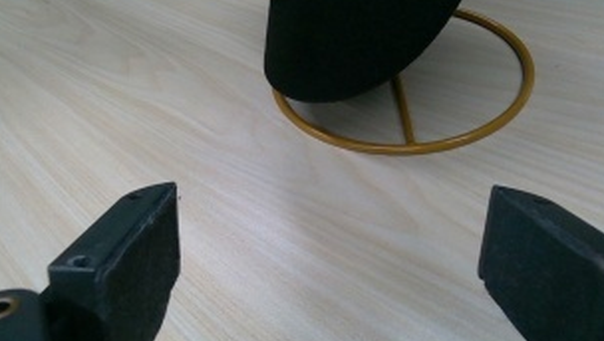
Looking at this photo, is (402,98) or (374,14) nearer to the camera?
(374,14)

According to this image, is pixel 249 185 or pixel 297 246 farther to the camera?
pixel 249 185

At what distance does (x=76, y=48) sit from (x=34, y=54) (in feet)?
0.125

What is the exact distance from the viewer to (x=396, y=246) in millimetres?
192

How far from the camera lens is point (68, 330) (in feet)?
0.207

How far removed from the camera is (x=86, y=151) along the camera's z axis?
262mm

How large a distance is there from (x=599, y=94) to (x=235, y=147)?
0.670 feet

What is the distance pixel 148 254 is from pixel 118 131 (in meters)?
0.217

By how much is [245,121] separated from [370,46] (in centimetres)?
11.1

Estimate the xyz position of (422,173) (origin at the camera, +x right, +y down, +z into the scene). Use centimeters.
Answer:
(6.0, 0.2, 21.8)

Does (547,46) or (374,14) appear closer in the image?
(374,14)

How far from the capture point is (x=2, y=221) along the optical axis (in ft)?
0.755

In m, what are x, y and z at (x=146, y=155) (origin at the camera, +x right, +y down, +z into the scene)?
(-0.092, -0.009, 0.253)

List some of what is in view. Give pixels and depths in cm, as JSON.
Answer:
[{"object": "cap", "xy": [364, 6], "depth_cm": 16.8}]

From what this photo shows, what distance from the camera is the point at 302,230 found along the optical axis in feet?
0.666

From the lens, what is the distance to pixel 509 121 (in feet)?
0.774

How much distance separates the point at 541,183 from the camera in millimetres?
207

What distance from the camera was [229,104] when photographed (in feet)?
0.907
